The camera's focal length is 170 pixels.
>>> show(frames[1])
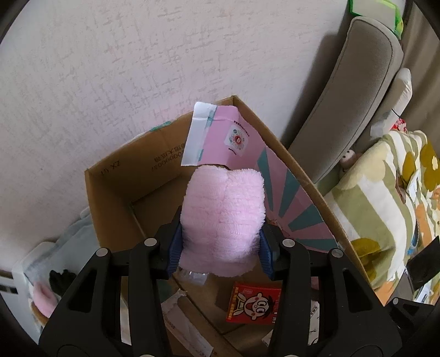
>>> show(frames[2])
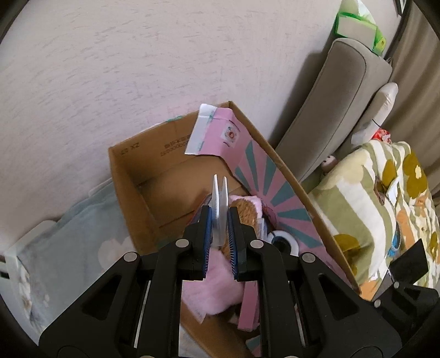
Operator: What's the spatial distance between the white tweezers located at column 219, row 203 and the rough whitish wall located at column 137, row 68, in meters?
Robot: Straight line: 0.148 m.
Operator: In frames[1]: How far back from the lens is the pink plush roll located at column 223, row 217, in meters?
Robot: That's 0.088 m.
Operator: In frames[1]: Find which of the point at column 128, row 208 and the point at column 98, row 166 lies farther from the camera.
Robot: That's the point at column 128, row 208.
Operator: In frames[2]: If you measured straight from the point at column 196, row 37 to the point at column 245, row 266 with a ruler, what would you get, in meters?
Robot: Around 0.190 m.
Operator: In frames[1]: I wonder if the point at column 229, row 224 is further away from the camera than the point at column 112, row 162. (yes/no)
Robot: No.
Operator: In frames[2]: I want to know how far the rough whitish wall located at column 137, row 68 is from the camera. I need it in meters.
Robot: Its depth is about 0.121 m.
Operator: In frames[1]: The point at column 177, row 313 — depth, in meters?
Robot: I'd say 0.159 m.
